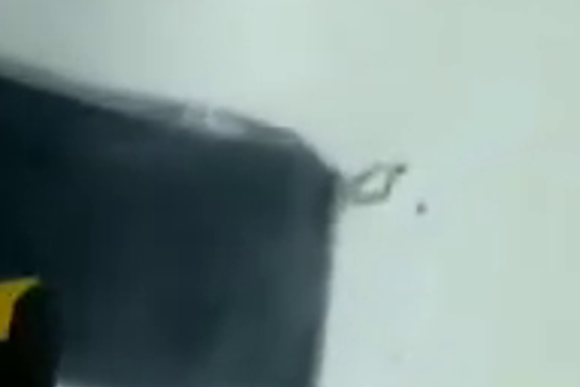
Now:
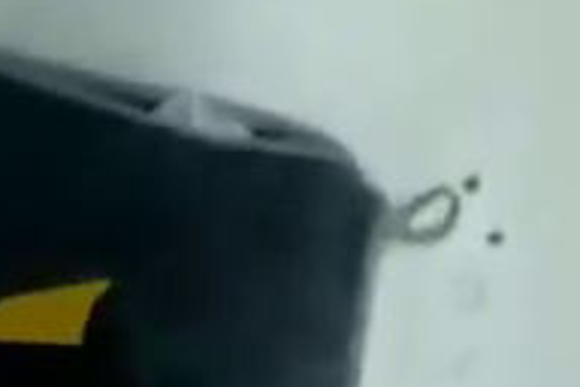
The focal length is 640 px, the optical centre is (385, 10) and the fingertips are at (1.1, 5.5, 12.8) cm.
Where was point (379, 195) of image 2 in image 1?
[335, 171]
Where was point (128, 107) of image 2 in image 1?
[155, 113]
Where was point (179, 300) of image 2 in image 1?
[197, 250]
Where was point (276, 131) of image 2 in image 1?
[262, 129]
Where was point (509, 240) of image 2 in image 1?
[433, 211]
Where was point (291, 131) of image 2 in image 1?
[271, 129]
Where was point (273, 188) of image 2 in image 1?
[263, 168]
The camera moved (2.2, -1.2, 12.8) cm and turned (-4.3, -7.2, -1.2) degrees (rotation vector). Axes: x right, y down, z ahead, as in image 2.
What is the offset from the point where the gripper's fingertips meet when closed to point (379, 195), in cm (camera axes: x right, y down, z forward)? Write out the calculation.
In image 1: (335, 171)
Lens distortion: small
Without the rotation = (335, 171) rotated by (4.3, 7.2, 1.2) degrees = (413, 120)
Parallax in y = 120 - 195 = -75 px
Pixels from centre = 120 - 10 = 110 px
Depth = (focal length · move down - pixels from centre · move ahead) / parallax = (640 · (-1.2) - 110 · 12.8) / (-75) = (-768 - 1408) / (-75) = -2176 / (-75) = 29.0 cm
Right of the camera ≈ -0.3 cm
Down from the camera ≈ 8.7 cm
From the fingertips = (right, down, depth) - fingertips = (-0.3, 8.7, 29.0) - (1.1, 5.5, 12.8) = (-1.4, 3.2, 16.2) cm
Between the fingers? no
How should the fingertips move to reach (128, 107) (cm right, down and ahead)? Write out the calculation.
In image 1: (155, 113)
Lens distortion: noticeable, but triangulation still works here
Without the rotation = (155, 113) rotated by (4.3, 7.2, 1.2) degrees = (242, 58)
Parallax in x = 242 - 128 = 114 px
Pixels from centre = 242 - 385 = -143 px
Depth = (focal length · move right - pixels from centre · move ahead) / parallax = (640 · 2.2 - (-143) · 12.8) / 114 = (1408 - (-1830.4)) / 114 = 3238.4 / 114 = 28.4 cm
Right of the camera ≈ -12.2 cm
Down from the camera ≈ 4.6 cm
From the fingertips = (right, down, depth) - fingertips = (-12.2, 4.6, 28.4) - (1.1, 5.5, 12.8) = (-13.3, -0.9, 15.6) cm
Between the fingers? no
